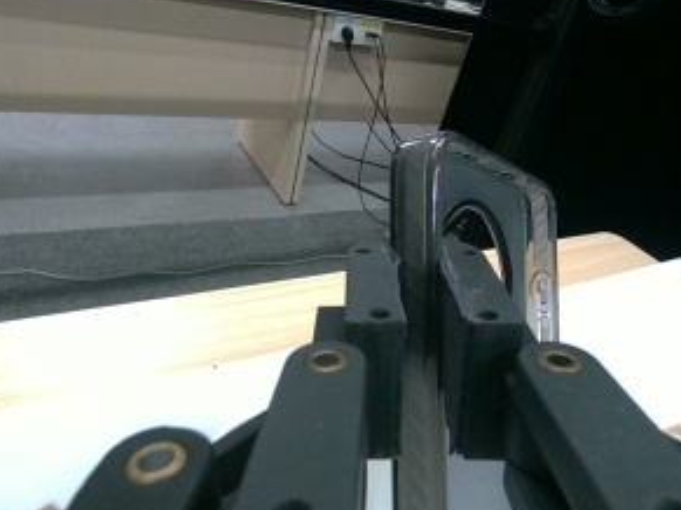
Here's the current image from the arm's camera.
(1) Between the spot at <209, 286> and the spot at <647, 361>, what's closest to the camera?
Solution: The spot at <647, 361>.
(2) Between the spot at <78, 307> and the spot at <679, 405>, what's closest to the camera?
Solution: The spot at <679, 405>.
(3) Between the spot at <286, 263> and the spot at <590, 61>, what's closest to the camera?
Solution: The spot at <590, 61>.
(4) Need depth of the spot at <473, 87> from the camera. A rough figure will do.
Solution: 1.4 m.
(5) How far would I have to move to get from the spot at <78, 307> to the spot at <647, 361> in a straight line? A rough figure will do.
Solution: 1.3 m.
